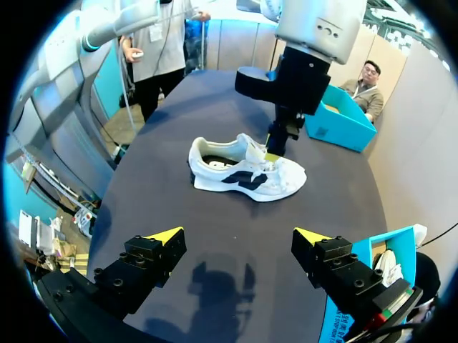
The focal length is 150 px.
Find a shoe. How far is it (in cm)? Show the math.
Location: (256, 175)
Endpoints: (242, 191), (253, 140)
Apparent span = sqrt((253 - 242)^2 + (191 - 140)^2) = 52 px
Real span ≈ 12.0 cm
Depth = focal length * real span / apparent span = 150 * 12.0 / 52 = 34.6 cm
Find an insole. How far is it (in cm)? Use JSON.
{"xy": [217, 162], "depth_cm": 36.2}
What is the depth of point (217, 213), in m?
0.339
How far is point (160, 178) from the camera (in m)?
0.371
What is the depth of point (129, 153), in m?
0.404
